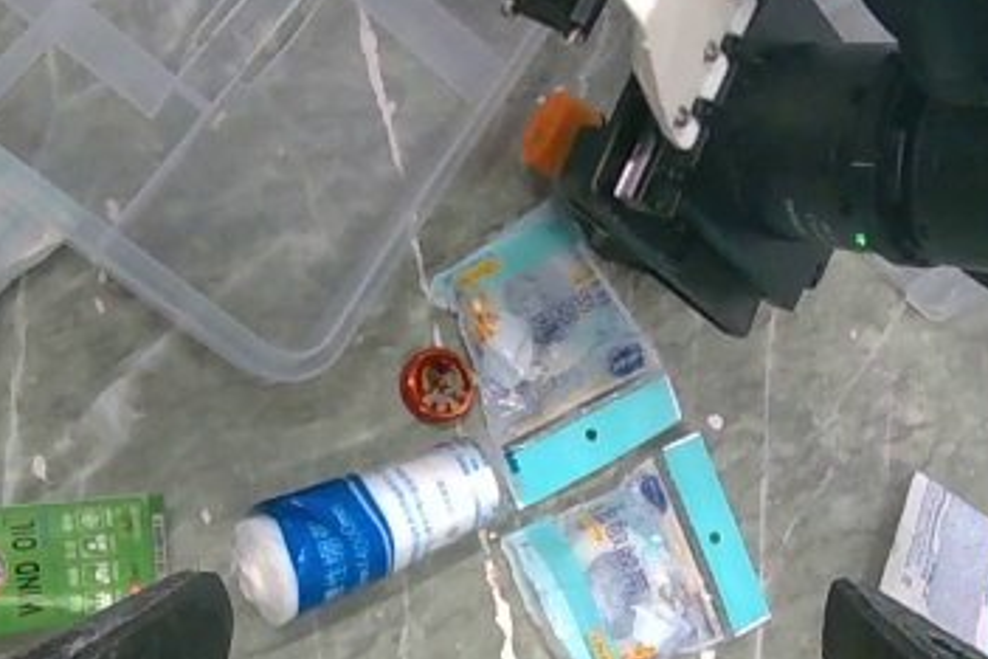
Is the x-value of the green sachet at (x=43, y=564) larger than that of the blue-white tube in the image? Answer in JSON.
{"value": "no"}
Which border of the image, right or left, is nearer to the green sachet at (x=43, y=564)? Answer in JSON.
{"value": "left"}
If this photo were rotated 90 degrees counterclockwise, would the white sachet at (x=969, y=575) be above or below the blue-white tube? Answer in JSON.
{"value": "above"}
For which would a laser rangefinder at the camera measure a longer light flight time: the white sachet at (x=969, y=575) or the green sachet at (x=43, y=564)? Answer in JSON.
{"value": "the white sachet"}
